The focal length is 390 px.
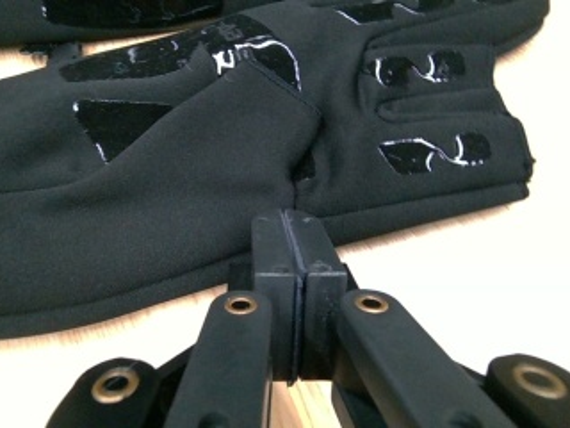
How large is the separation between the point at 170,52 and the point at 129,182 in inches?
2.60

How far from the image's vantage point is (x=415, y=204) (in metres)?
0.147

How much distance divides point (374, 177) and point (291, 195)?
0.033 meters

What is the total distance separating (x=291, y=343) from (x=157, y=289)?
0.181 feet

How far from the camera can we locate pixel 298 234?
3.65 inches

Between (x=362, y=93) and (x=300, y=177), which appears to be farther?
(x=362, y=93)

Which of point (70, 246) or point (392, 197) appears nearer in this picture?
point (70, 246)

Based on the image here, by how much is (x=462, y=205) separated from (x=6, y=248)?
0.508 ft

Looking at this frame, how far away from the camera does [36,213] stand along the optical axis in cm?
11.6

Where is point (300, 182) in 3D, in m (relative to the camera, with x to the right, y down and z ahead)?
(0.005, -0.011, 0.143)

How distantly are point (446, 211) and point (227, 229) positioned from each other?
0.082 meters

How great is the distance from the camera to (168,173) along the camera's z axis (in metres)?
0.129

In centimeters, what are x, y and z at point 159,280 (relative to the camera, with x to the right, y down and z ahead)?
(-3.9, 2.1, 11.7)

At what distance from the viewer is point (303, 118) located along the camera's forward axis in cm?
15.1

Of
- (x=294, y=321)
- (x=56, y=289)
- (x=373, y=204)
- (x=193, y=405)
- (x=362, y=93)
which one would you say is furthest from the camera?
(x=362, y=93)

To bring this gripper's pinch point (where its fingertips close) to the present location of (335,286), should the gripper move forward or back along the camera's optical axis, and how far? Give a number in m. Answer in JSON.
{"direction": "back", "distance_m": 0.036}

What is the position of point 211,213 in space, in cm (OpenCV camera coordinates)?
(-2.4, 0.0, 12.6)

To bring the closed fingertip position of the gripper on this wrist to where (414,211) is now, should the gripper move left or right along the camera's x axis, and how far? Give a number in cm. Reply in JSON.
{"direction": "right", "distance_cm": 4.8}

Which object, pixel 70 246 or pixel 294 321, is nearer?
pixel 294 321

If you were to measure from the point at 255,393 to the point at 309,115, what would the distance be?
0.394 feet

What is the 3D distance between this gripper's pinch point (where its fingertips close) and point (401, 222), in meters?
0.054

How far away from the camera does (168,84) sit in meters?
0.148

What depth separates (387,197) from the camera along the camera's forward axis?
0.145 m

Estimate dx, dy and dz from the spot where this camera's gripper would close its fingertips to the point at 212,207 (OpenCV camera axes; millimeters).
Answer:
(-23, -9, 14)

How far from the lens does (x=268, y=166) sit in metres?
0.138

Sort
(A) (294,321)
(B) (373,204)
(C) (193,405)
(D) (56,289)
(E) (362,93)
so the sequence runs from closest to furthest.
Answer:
(C) (193,405) < (A) (294,321) < (D) (56,289) < (B) (373,204) < (E) (362,93)

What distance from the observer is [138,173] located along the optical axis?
12.5cm
